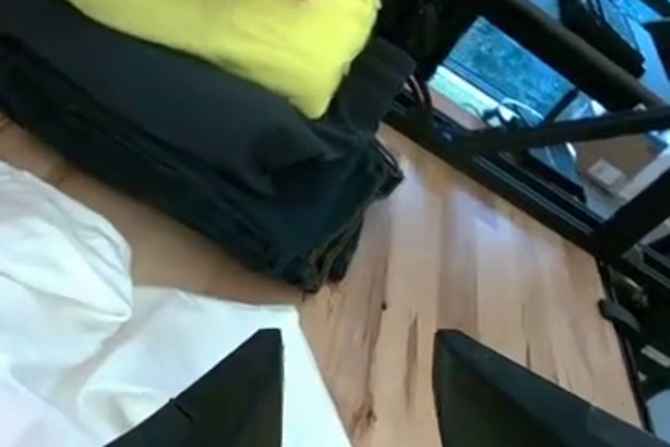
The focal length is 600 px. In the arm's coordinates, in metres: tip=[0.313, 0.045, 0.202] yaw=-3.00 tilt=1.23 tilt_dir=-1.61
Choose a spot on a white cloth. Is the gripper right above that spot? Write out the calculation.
White cloth: at (65, 350)
Where the gripper would land: below the image
Gap right in the image ≈ -0.045 m
Gap up in the image ≈ 0.101 m
Image right, in the arm's axes = (cos(yaw), sin(yaw)) = (cos(-3.00), sin(-3.00)) = (-0.990, -0.141)
Image up, in the arm's axes = (-sin(yaw), cos(yaw)) = (0.141, -0.990)
Move = gap right × image right + gap up × image up = -0.045 × (-0.990, -0.141) + 0.101 × (0.141, -0.990) = (0.059, -0.094) m
Target = tip + move = (0.313, 0.045) + (0.059, -0.094) = (0.372, -0.049) m
Length of the move = √(0.059² + (-0.094)²) = 0.111 m
Lined up (within 0.02 m)? 0.111 ≥ 0.02, so no
